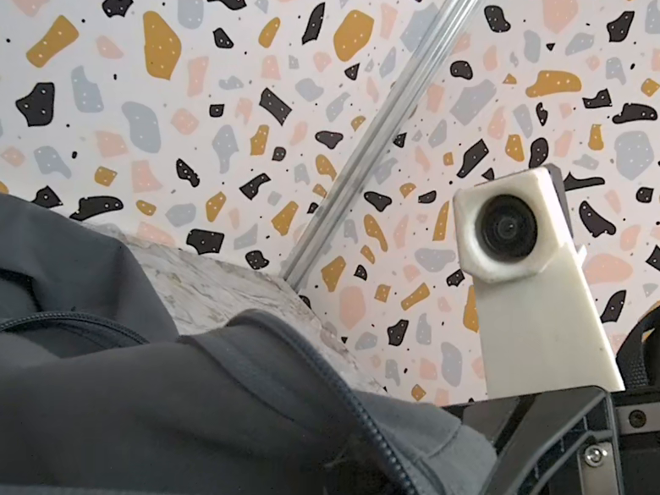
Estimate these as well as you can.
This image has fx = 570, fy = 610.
Q: Length of the straight line joining the surface at 58,287 and the surface at 598,100?
A: 68.2 cm.
Q: Does the surface at 459,326 appear deeper in the image than the surface at 485,454?
A: Yes.
Q: the depth at the surface at 504,122?
A: 82.8 cm.
Q: Can you measure the surface at 504,122 to the surface at 459,326?
A: 28.4 cm.
Q: If I'm looking through this camera, how far away is the surface at 598,100?
A: 76.3 cm.
Q: Taking depth into account, what's the distance between the surface at 13,52 and the surface at 558,427?
A: 60.2 cm.
